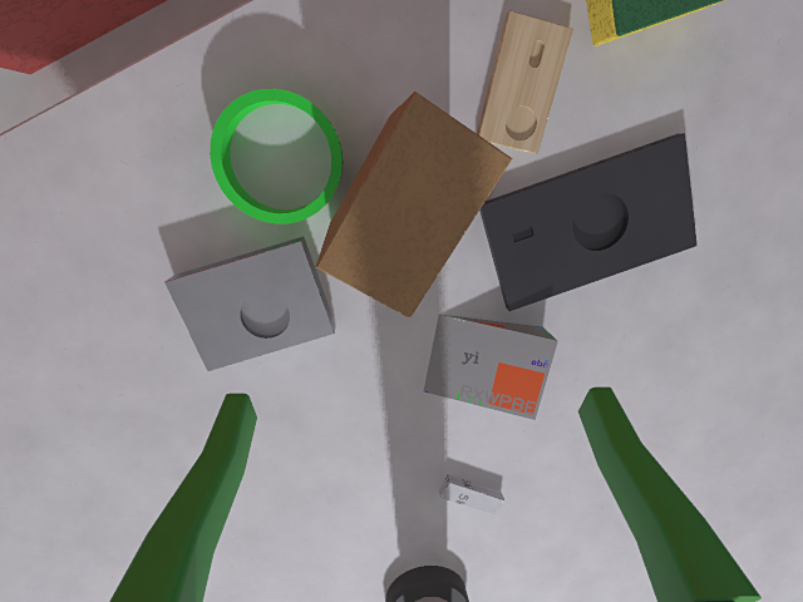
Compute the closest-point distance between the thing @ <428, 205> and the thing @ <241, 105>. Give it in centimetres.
0.8 cm
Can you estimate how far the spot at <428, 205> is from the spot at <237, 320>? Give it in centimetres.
21.0 cm
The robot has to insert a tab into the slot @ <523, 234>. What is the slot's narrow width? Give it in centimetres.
0.8 cm
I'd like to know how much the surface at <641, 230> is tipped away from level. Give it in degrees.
0°
